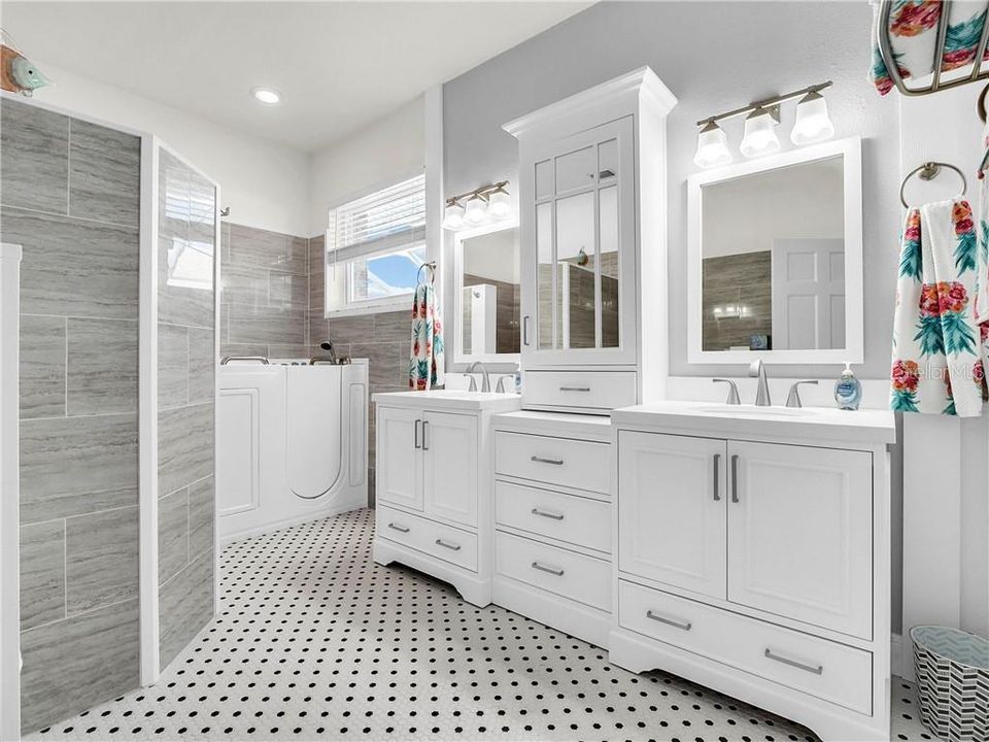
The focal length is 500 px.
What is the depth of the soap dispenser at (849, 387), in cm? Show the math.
Edge pixels: (848, 363), (848, 410)
Physical span ≈ 15.9 cm
Span in the image = 410 − 363 = 47 px
Depth = focal length × physical span ÷ span in the image = 500 × 15.9 ÷ 47 = 169.1 cm
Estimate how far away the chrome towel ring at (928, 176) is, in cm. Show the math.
Edge pixels: (898, 190), (965, 175)
Physical span ≈ 22.2 cm
Span in the image = √((965 − 898)² + (190 − 175)²) = 69 px
Depth = focal length × physical span ÷ span in the image = 500 × 22.2 ÷ 69 = 160.9 cm
